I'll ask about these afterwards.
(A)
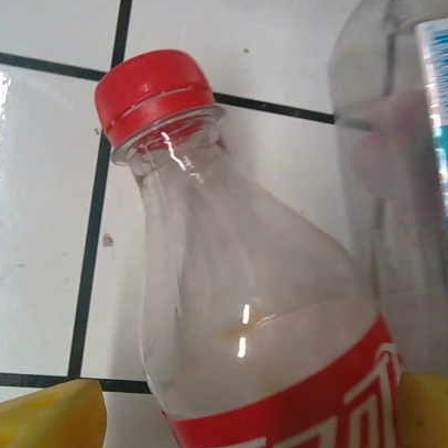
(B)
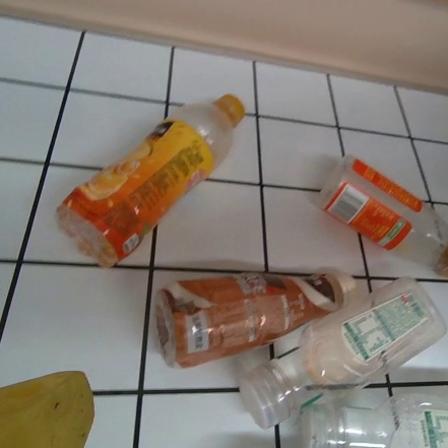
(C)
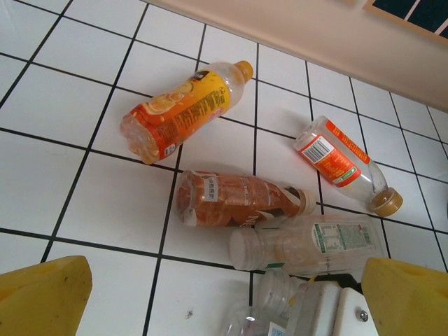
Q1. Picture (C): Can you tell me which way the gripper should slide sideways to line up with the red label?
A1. right

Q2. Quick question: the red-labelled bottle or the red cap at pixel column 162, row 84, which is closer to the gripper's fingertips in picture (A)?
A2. the red-labelled bottle

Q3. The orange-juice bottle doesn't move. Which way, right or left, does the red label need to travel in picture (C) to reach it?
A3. left

